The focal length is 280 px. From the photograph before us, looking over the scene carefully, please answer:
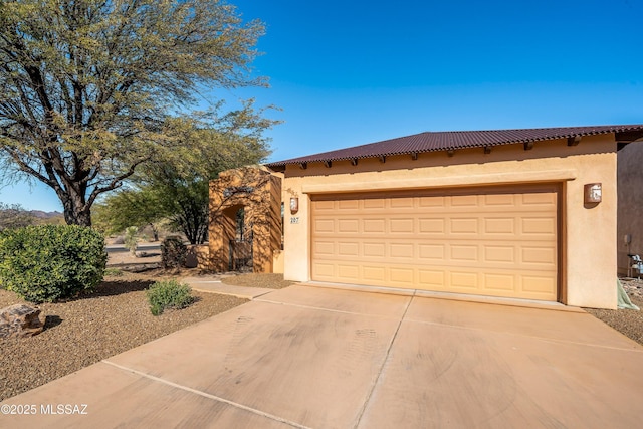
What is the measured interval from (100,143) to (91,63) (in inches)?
92.3

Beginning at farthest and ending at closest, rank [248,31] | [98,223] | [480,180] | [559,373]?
[98,223] > [248,31] > [480,180] > [559,373]

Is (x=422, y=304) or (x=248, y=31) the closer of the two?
(x=422, y=304)

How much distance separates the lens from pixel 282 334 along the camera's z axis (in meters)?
4.18

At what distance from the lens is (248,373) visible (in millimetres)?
3088

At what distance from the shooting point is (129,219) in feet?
43.2

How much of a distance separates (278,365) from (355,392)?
981mm

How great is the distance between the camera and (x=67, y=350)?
3.65m

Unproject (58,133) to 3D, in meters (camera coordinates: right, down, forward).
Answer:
(-6.94, -2.15, 7.38)

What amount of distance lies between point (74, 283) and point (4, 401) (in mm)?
3500

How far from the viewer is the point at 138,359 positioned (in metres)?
3.39

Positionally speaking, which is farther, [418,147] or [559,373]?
[418,147]

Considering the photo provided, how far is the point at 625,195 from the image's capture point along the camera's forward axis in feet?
34.3

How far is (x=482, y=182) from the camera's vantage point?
605 cm

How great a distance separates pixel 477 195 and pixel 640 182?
8.57m

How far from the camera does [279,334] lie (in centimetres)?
418

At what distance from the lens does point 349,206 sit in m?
7.55

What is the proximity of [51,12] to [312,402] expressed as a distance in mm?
9925

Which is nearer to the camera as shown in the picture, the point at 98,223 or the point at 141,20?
the point at 141,20

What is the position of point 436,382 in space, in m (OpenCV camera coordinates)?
(1.20, 1.75, 2.91)

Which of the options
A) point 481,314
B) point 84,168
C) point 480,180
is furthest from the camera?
point 84,168

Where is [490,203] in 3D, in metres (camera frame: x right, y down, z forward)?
(3.72, -0.24, 6.14)

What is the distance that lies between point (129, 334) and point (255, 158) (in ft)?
32.9
